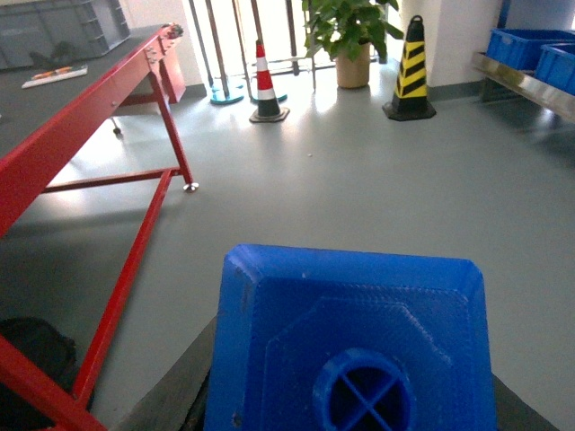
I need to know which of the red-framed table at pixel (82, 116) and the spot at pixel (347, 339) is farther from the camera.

the red-framed table at pixel (82, 116)

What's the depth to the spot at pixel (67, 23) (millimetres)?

1423 millimetres

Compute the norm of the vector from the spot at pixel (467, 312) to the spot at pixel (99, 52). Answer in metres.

1.813 metres

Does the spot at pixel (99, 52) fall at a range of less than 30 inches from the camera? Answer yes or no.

no

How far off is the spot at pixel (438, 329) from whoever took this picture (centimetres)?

6.2 centimetres

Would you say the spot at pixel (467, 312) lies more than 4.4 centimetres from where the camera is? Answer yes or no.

yes

